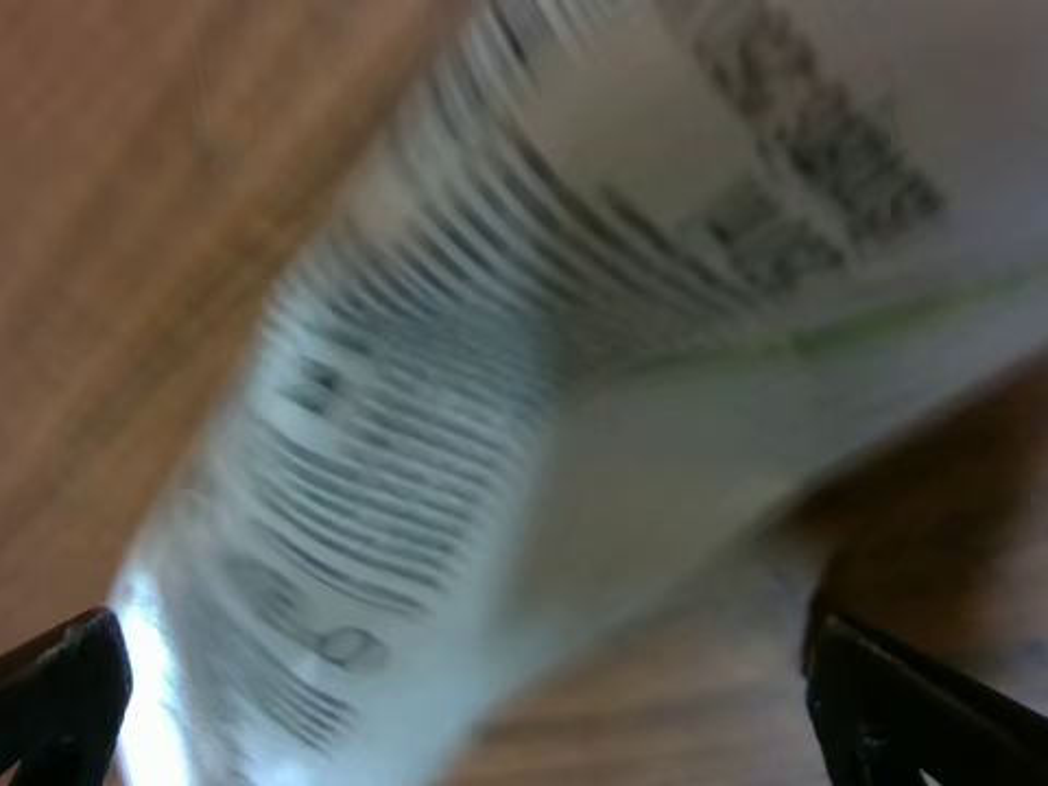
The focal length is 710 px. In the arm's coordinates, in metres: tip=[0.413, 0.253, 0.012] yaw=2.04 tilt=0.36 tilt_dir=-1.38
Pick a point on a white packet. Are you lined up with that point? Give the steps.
White packet: at (725, 219)
Where the gripper would land: (489, 602)
Error right in the image ≈ 0.026 m
Error up in the image ≈ 0.056 m
Image right, in the arm's axes = (cos(yaw), sin(yaw)) = (cos(2.04), sin(2.04)) = (-0.452, 0.892)
Image up, in the arm's axes = (-sin(yaw), cos(yaw)) = (-0.892, -0.452)
Move = error right · image right + error up · image up = 0.026 · (-0.452, 0.892) + 0.056 · (-0.892, -0.452) = (-0.062, -0.002) m
Goal = tip + move = (0.413, 0.253) + (-0.062, -0.002) = (0.351, 0.251) m
Length of the move = √((-0.062)² + (-0.002)²) = 0.062 m
Lined up (within 0.02 m)? 0.062 ≥ 0.02, so no
